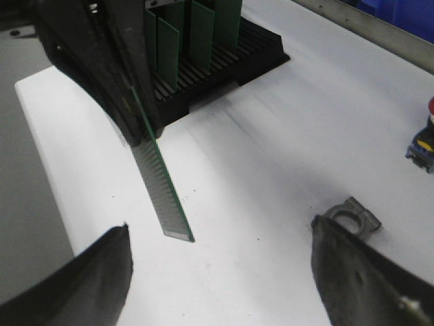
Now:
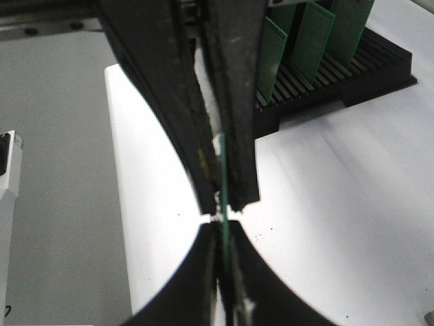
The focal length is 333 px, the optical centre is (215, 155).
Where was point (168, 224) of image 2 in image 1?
[106, 207]
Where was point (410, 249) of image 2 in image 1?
[297, 181]
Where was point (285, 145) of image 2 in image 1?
[196, 124]
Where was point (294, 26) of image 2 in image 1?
[186, 24]
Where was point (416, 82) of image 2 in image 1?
[289, 58]
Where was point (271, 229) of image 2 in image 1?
[194, 190]
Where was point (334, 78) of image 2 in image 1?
[225, 63]
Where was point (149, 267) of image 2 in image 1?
hidden
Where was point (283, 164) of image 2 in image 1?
[197, 139]
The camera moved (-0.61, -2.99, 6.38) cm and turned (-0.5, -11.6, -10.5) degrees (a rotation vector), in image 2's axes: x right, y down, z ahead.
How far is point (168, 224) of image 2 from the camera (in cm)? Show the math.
In image 1: (106, 207)
Lens distortion: small
Without the rotation = (106, 207) rotated by (0.5, 11.6, 10.5) degrees = (170, 188)
Parallax in y = 188 - 224 = -36 px
Pixels from centre = 188 - 155 = 33 px
Depth = (focal length × move down - pixels from centre × move ahead) / parallax = (333 × (-2.99) - 33 × 6.38) / (-36) = (-995.67 - 210.54) / (-36) = -1206.21 / (-36) = 33.5 cm
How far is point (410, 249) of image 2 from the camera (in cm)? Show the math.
In image 1: (297, 181)
Lens distortion: small
Without the rotation = (297, 181) rotated by (0.5, 11.6, 10.5) degrees = (366, 202)
Parallax in y = 202 - 249 = -47 px
Pixels from centre = 202 - 155 = 47 px
Depth = (focal length × move down - pixels from centre × move ahead) / parallax = (333 × (-2.99) - 47 × 6.38) / (-47) = (-995.67 - 299.86) / (-47) = -1295.53 / (-47) = 27.6 cm
